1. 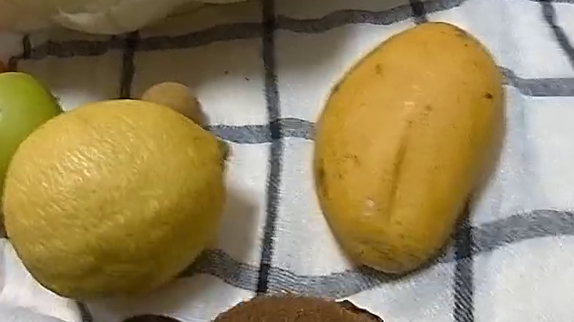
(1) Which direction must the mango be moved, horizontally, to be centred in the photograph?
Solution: left
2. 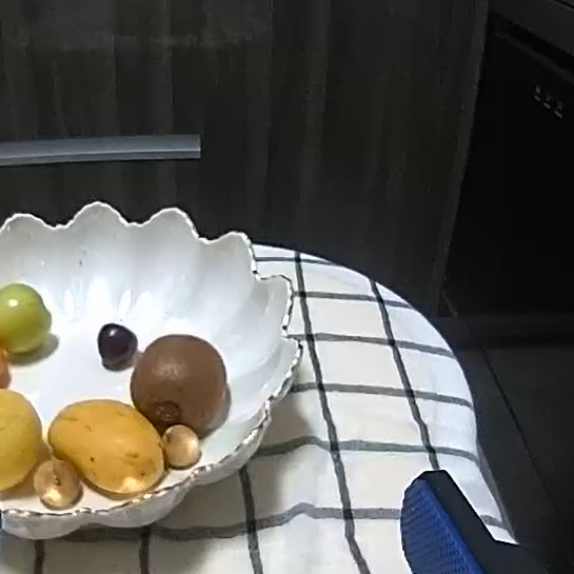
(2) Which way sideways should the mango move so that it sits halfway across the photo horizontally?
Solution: right
